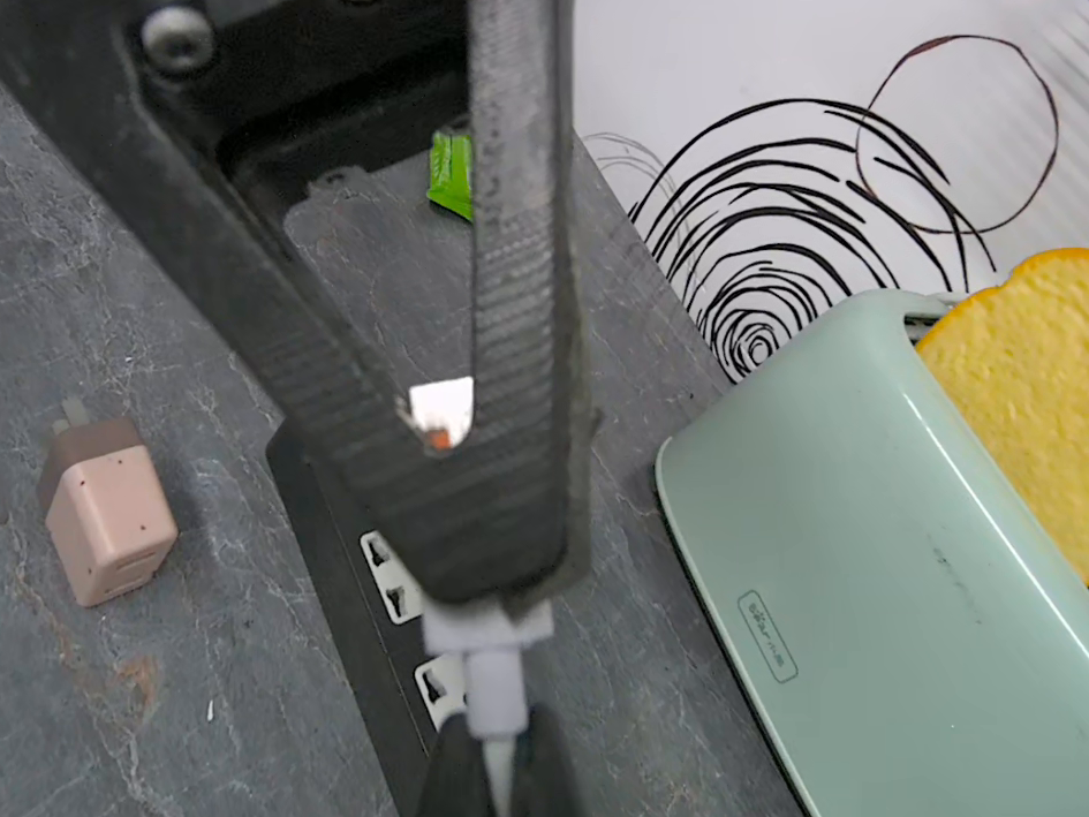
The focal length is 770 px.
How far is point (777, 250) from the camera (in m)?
0.587
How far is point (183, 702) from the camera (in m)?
0.260
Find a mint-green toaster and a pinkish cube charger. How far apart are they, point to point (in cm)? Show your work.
Mint-green toaster: pixel (1005, 729), depth ≈ 29.3 cm
Pinkish cube charger: pixel (106, 508), depth ≈ 24.4 cm
Gap across the image ≈ 32.9 cm
Depth gap = 29.3 - 24.4 = 4.9 cm
Distance = √(gap across the image² + depth gap²) = √(32.9² + 4.9²) = 33.3 cm
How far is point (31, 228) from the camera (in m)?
0.338
